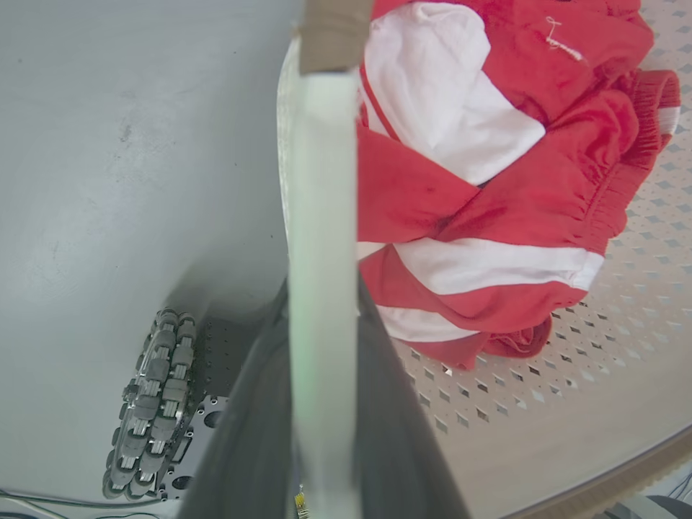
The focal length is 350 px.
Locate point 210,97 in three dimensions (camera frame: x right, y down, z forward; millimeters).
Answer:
(-150, -178, 376)

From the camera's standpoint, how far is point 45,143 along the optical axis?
0.346m

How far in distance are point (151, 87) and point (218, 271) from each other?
0.720 feet

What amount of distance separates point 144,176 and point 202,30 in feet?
0.553

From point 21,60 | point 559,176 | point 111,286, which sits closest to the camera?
point 559,176

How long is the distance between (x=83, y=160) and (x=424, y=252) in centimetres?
37.7

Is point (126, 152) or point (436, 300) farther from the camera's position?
point (126, 152)

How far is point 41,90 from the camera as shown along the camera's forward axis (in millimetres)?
328

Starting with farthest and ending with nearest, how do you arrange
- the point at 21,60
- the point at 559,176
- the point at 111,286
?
1. the point at 111,286
2. the point at 21,60
3. the point at 559,176

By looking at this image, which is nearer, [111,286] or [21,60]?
[21,60]

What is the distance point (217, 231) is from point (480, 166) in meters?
0.332

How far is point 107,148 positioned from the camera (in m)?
0.366

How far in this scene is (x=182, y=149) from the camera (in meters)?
0.390

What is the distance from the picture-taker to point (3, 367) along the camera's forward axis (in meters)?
0.414

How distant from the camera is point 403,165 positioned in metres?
0.202

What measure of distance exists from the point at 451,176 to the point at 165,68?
32.5cm

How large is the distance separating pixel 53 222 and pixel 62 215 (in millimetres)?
12

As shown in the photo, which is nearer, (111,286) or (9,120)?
(9,120)

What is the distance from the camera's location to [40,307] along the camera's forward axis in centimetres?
40.6

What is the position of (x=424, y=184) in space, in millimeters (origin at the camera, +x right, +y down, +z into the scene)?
(46, -44, 207)

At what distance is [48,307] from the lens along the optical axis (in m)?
0.410

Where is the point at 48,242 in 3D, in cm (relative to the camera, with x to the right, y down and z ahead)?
(-34.2, -1.9, 38.5)

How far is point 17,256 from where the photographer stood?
379mm
